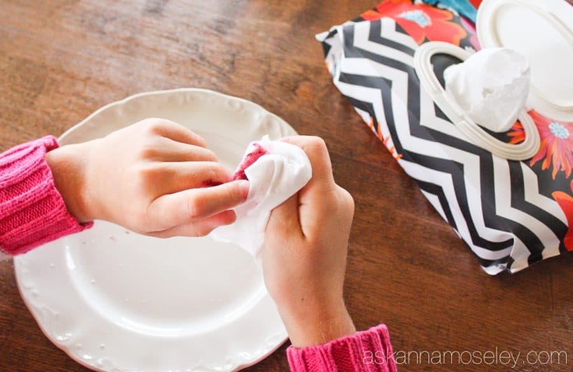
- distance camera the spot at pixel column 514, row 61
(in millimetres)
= 490
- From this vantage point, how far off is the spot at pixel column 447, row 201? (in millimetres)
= 510
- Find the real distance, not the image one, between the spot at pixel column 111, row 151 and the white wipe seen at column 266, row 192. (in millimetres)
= 115
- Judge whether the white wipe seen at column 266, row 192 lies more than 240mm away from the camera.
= yes
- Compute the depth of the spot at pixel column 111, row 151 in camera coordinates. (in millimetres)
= 434
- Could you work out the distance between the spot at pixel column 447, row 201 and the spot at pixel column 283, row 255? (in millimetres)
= 169
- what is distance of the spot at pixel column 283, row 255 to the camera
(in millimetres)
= 411
